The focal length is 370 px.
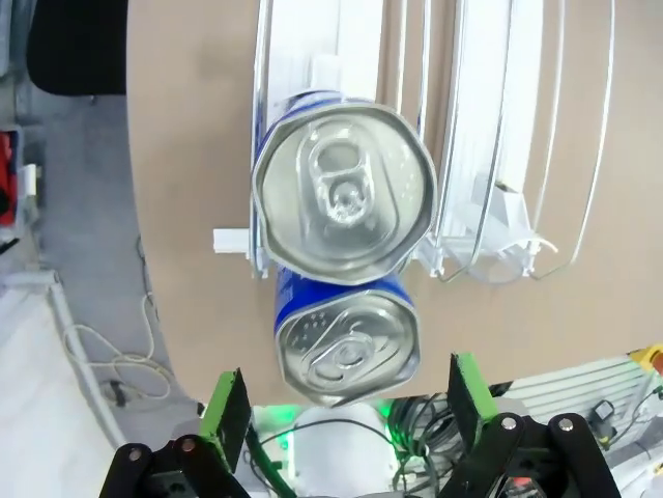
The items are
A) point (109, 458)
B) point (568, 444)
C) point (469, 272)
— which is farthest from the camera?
point (109, 458)

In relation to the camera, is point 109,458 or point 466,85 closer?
point 466,85

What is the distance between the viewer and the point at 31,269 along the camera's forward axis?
1151 mm

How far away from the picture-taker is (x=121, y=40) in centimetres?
55.2

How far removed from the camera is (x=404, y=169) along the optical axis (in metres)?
0.10

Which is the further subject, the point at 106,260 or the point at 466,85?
the point at 106,260

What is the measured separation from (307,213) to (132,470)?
86mm

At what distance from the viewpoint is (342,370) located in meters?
0.13

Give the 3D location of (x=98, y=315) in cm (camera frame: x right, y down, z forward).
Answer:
(-95.6, 19.1, 127.4)

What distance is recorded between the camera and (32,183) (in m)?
0.92

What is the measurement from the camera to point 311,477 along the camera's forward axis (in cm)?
43.1

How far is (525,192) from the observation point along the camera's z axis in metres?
0.26

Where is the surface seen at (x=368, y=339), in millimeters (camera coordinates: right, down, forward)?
(10, 24, 124)

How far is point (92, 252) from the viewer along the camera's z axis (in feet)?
3.82

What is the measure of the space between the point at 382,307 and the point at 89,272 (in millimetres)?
1435

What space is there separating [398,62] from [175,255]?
0.652 feet

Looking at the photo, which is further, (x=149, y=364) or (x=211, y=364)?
(x=149, y=364)

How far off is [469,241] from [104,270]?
1.35 metres

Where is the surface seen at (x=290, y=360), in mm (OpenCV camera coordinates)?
(-17, 32, 124)

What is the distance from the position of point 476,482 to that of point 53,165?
4.753 ft

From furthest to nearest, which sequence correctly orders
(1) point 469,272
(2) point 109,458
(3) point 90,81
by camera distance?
(2) point 109,458 > (3) point 90,81 > (1) point 469,272

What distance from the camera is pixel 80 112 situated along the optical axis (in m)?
0.95

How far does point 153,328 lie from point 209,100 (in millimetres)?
1321
